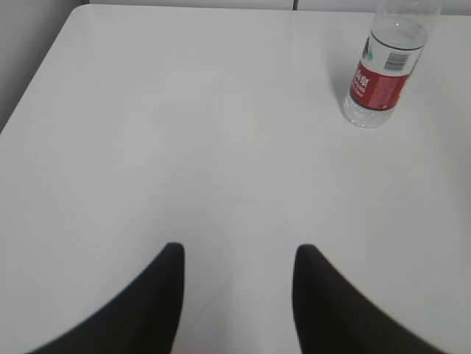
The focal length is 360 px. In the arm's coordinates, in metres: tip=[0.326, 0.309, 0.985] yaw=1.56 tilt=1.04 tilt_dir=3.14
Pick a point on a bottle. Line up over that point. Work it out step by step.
Bottle: at (402, 22)
Where the gripper would land: below the picture
Offset right in the picture ≈ 0.162 m
Offset up in the picture ≈ 0.289 m
Picture right, in the arm's axes = (cos(yaw), sin(yaw)) = (cos(1.56), sin(1.56)) = (0.011, 1.000)
Picture up, in the arm's axes = (-sin(yaw), cos(yaw)) = (-1.000, 0.011)
Move = offset right × picture right + offset up × picture up = 0.162 × (0.011, 1.000) + 0.289 × (-1.000, 0.011) = (-0.287, 0.165) m
Target = tip + move = (0.326, 0.309) + (-0.287, 0.165) = (0.039, 0.474) m
Distance to move = √((-0.287)² + 0.165²) = 0.331 m
Lined up before moving (within 0.02 m)? 0.331 ≥ 0.02, so no
